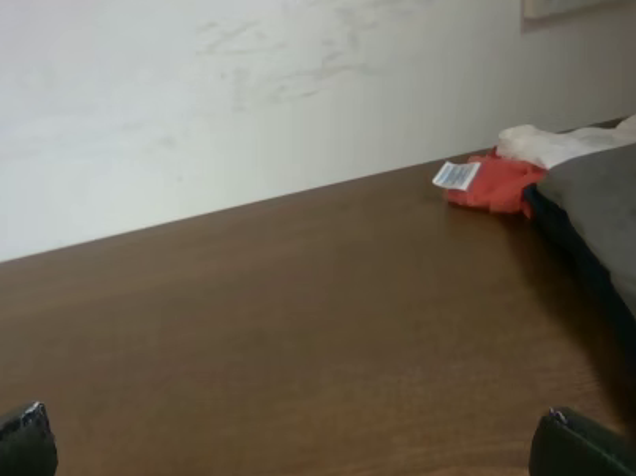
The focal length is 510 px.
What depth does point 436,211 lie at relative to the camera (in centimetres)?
53.4

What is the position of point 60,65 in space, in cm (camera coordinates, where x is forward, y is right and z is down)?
(53.0, -27.3, -18.4)

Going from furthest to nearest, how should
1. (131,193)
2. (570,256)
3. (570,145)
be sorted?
(131,193) → (570,145) → (570,256)

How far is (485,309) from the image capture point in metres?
0.386

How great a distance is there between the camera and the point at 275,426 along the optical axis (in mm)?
325

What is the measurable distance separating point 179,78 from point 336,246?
0.840ft

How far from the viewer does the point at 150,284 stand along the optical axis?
509mm

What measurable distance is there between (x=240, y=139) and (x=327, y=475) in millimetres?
409

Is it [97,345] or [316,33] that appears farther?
[316,33]

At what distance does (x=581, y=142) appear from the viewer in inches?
20.22

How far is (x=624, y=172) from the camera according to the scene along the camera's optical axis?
1.311 feet

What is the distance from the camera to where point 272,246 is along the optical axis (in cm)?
53.2

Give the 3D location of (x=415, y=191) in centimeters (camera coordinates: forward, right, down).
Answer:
(58.3, 10.9, -5.2)

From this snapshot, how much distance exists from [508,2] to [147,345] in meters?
0.521

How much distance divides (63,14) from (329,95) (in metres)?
0.291

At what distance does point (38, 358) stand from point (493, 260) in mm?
402

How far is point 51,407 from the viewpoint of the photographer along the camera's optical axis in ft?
1.237

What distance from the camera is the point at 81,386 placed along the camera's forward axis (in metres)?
0.391

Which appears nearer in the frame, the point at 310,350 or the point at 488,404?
the point at 488,404

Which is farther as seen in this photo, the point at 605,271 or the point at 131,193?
the point at 131,193

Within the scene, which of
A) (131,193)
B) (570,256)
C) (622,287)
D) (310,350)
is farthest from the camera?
(131,193)

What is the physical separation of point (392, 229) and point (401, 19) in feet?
0.774

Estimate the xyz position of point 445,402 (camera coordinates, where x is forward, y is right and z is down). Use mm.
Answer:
(317, 78, 101)
